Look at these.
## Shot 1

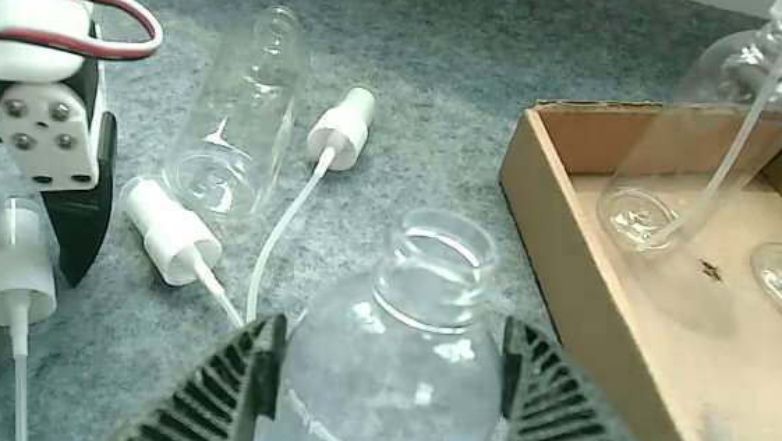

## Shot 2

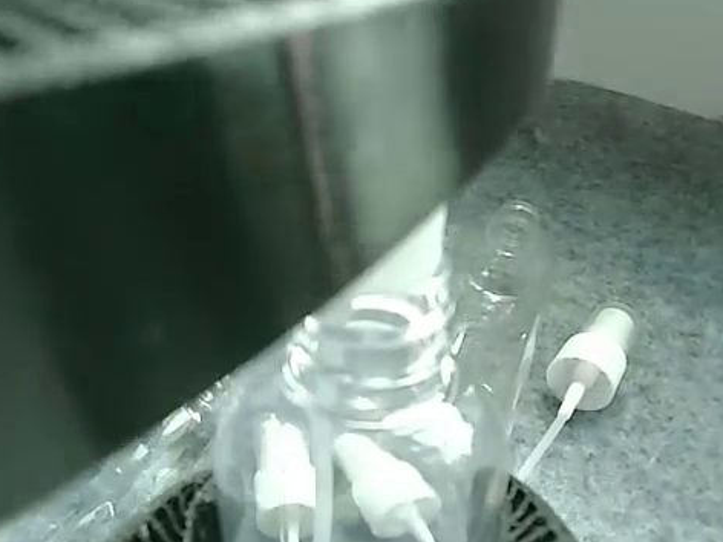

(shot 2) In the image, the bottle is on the right.
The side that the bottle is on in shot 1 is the left.
